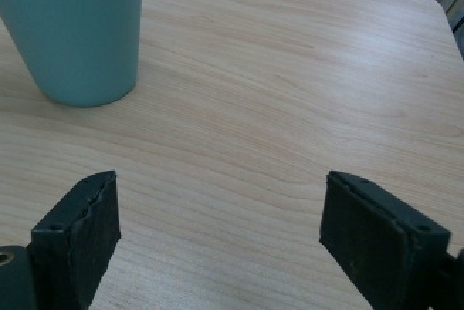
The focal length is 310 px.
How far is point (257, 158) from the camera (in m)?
0.187
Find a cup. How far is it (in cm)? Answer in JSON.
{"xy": [74, 46], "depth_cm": 16.2}
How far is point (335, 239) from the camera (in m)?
0.091
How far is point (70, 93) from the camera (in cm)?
18.8
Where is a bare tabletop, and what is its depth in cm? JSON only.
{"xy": [291, 91], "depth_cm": 22.9}
